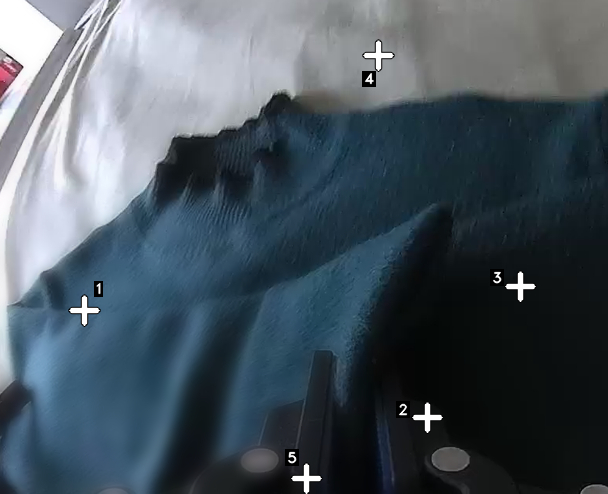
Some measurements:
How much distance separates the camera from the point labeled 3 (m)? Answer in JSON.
{"result_m": 0.140}

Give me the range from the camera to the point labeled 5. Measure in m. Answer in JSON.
{"result_m": 0.078}

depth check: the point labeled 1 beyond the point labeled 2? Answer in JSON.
{"result": true}

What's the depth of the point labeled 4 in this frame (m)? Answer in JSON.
{"result_m": 0.247}

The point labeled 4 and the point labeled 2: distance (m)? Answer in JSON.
{"result_m": 0.208}

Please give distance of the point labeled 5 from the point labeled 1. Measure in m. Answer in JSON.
{"result_m": 0.264}

